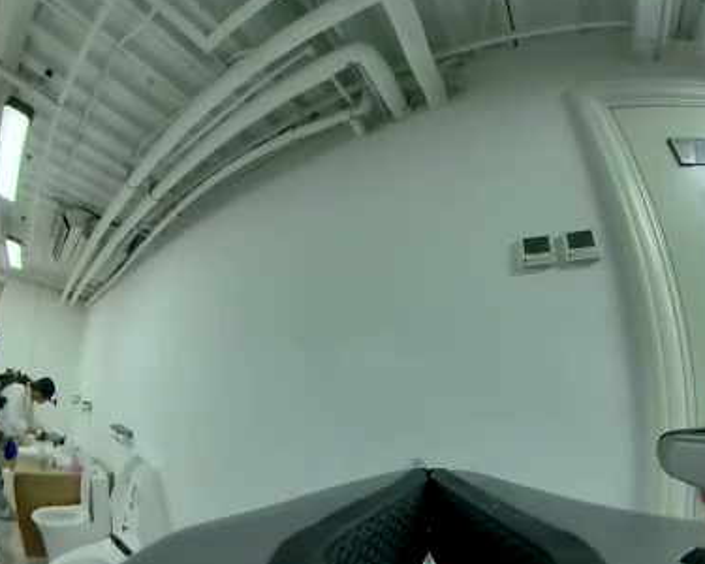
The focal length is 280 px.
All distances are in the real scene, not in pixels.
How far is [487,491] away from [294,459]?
3.242 feet

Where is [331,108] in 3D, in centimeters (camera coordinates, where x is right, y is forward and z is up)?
(-13.2, 138.6, 86.9)

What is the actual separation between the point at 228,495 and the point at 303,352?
74.8 cm

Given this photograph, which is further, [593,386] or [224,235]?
[224,235]

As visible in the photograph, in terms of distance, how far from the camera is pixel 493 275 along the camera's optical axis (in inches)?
27.78

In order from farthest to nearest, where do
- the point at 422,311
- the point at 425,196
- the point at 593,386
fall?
the point at 425,196 > the point at 422,311 > the point at 593,386

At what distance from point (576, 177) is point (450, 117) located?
582 mm

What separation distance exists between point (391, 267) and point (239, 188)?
1415 millimetres

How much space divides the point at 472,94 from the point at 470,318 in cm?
97.6

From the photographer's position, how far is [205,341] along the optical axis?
1.454m

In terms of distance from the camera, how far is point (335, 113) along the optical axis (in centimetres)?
127.4

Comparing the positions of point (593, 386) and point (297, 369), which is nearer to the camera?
point (593, 386)

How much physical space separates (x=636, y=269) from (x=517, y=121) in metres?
0.678

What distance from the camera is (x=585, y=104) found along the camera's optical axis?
0.723 m

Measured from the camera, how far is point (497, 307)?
0.666 metres

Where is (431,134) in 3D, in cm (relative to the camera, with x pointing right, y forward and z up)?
(28.6, 107.2, 59.9)

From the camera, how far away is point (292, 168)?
1.568 metres

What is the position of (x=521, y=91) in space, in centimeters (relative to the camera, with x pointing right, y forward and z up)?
(60.7, 91.7, 79.1)

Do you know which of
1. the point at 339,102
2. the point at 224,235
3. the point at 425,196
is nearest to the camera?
the point at 425,196

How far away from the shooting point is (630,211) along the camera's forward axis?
532 mm

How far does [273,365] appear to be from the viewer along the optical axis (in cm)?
107.3

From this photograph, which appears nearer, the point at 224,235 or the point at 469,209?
the point at 469,209

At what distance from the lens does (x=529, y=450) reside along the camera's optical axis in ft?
1.588
